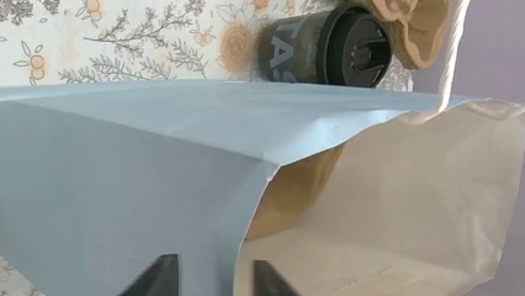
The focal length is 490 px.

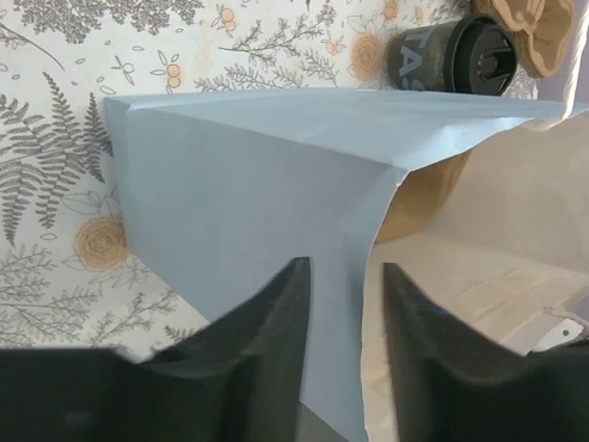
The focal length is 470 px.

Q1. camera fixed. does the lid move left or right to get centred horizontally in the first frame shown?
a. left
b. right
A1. a.

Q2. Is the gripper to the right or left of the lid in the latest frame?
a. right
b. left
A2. b.

